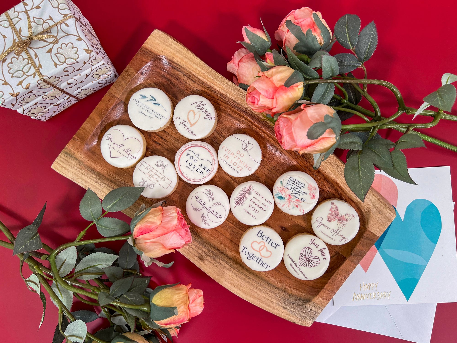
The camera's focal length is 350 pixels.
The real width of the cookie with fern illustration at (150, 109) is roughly 5.1 cm.
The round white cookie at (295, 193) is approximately 5.0 cm in width.
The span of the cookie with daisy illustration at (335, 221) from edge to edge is 5.2 cm.
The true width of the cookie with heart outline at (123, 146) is 4.9 cm.
